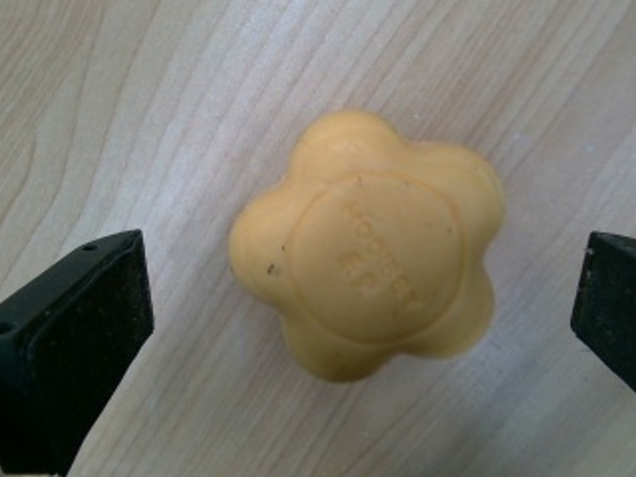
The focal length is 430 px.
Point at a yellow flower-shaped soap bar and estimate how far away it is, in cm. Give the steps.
Position in the image: (358, 243)
Endpoints: (246, 208), (492, 299)
Apparent size = √((492 − 246)² + (299 − 208)²) = 262 px
Physical size ≈ 6.0 cm
Distance from the camera = focal length × physical size / apparent size = 430 × 6.0 / 262 = 9.8 cm
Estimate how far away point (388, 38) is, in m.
0.116
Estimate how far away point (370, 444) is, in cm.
13.7
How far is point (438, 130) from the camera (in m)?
0.120
